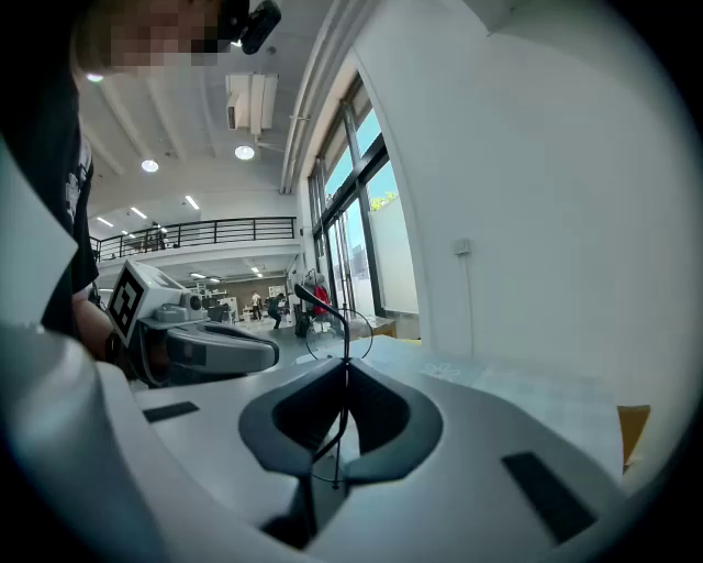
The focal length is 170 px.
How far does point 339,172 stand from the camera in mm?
3128

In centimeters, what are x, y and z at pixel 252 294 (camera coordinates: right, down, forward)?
(-340.3, 58.6, 528.5)

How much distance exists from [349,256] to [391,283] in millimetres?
1081

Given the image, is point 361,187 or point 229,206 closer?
point 361,187

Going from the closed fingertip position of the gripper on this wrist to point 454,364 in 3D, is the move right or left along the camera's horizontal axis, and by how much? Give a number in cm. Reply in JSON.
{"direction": "right", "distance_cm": 42.3}

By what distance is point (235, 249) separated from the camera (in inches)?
172.78

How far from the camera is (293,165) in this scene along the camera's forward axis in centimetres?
415.8

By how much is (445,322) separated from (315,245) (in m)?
4.021

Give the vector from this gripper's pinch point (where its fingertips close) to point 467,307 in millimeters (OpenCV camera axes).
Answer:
(683, 119, 718)

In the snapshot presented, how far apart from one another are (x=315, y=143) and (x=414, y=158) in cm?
359.5

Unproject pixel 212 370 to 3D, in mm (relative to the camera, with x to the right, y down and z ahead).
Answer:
(-110, 74, 100)

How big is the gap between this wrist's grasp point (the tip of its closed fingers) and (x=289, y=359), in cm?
299.1

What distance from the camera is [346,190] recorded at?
2444 millimetres

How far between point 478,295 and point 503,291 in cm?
14.1

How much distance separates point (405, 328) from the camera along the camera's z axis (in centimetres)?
192.2

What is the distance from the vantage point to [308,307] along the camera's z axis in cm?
348.2

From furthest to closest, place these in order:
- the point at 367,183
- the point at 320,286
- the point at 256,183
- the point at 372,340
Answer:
the point at 256,183
the point at 320,286
the point at 367,183
the point at 372,340

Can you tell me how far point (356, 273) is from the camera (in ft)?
8.875

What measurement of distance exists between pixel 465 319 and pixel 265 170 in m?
6.334

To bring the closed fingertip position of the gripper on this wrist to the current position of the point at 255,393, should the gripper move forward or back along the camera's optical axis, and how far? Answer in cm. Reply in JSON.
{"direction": "back", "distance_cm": 6.0}

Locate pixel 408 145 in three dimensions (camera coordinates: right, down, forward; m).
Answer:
(0.460, -1.035, 1.058)

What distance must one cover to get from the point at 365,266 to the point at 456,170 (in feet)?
5.832

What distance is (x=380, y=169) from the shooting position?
1.918 m

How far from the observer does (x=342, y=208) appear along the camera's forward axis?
2843mm

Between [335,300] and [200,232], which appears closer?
[335,300]

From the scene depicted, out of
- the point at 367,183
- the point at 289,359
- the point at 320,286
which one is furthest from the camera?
the point at 320,286

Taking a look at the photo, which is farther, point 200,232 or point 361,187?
point 200,232
